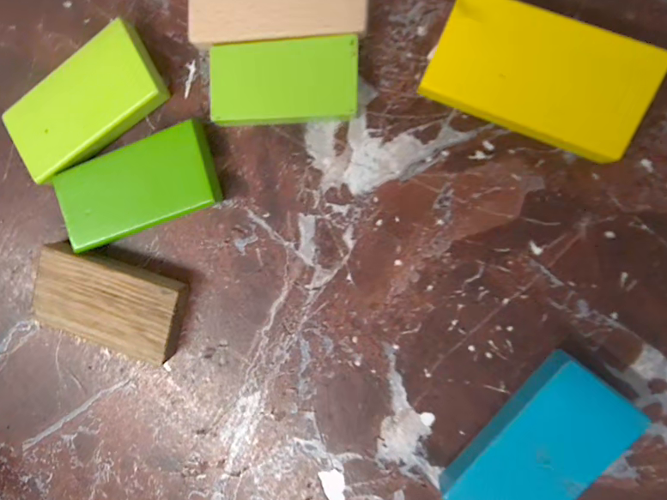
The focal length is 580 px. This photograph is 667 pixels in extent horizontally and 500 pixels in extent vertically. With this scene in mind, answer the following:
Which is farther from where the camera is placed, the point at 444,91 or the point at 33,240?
the point at 33,240

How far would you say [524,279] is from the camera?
0.710ft

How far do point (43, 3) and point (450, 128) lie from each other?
0.161 m

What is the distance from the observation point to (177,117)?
0.708 ft

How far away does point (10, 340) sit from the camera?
22.8 cm

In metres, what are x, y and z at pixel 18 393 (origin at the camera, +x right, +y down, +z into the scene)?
(-0.139, 0.060, 0.230)

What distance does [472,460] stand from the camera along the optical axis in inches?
8.24

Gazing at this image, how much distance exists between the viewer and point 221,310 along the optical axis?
0.222 m

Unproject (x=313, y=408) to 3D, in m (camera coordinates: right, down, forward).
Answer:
(-0.009, 0.057, 0.224)

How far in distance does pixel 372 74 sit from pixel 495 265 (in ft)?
0.243

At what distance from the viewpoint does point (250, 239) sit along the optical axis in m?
0.219

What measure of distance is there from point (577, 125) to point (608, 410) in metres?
0.082

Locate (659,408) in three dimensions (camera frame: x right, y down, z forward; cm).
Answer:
(10.1, 4.9, 21.8)

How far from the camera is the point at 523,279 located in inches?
8.52

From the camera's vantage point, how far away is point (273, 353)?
22.3 centimetres

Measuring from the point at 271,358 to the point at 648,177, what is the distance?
133mm

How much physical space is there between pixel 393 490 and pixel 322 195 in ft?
0.348

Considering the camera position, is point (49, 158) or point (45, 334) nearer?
point (49, 158)

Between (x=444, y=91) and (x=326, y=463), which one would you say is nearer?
(x=444, y=91)

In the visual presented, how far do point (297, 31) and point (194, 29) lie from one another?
36 mm

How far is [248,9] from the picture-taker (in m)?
0.197
